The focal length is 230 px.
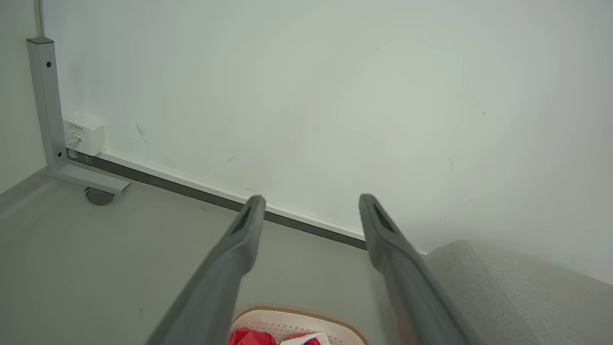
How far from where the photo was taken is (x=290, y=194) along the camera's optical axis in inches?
30.54

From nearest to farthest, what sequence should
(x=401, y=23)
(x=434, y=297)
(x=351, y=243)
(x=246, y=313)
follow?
(x=434, y=297) → (x=246, y=313) → (x=401, y=23) → (x=351, y=243)

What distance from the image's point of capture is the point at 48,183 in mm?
594

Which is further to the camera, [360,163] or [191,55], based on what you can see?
[360,163]

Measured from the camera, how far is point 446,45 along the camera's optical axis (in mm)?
543

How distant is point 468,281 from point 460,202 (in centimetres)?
35.8

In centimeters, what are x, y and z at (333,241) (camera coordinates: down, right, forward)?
(21.9, 9.8, 88.3)

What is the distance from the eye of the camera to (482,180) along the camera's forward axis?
74.4cm

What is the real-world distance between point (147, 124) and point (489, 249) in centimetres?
95.9

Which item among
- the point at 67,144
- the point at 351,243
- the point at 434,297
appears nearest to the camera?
the point at 434,297

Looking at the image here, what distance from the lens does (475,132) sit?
65.7 cm

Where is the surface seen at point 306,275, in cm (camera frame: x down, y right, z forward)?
(28.2, -0.1, 71.7)

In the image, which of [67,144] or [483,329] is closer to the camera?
[483,329]

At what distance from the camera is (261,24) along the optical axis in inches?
20.57

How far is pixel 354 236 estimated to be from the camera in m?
0.861

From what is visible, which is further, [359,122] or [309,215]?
[309,215]

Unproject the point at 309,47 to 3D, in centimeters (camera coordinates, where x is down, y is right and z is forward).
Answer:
(-32.4, 0.5, 54.9)

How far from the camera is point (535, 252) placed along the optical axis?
917 mm

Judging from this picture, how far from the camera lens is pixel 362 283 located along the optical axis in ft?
2.556

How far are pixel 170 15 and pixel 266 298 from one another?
0.721 m

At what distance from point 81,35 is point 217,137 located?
396 mm

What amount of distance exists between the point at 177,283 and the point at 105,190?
315mm

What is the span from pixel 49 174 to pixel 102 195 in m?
0.131
